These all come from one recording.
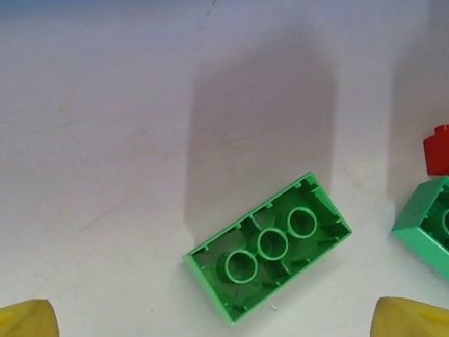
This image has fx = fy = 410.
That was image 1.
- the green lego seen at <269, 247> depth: 173 mm.
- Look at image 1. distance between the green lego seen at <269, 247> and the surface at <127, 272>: 61 mm.
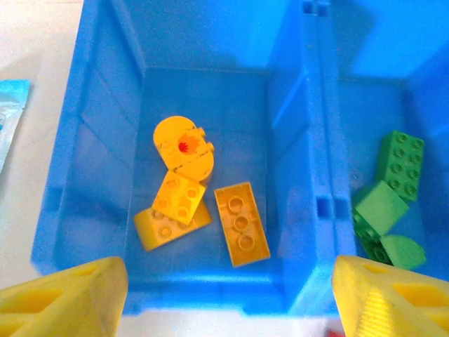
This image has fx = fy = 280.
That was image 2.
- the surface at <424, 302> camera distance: 70 mm.
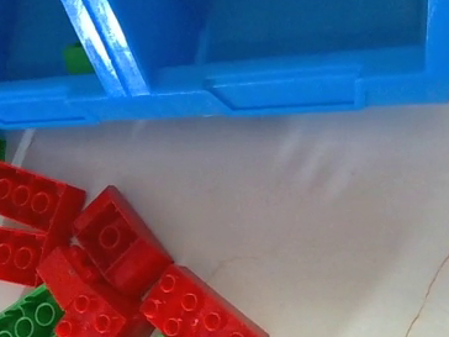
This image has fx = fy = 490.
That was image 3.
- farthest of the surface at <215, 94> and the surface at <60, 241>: The surface at <60, 241>.
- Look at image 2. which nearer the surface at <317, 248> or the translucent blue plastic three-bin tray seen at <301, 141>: The surface at <317, 248>.
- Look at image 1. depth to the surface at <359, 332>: 186 mm.
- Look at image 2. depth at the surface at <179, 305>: 181 mm.
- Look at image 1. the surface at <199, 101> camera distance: 198 mm.
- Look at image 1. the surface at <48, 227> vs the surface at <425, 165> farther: The surface at <425, 165>.
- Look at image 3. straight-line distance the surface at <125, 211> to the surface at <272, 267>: 87 mm.
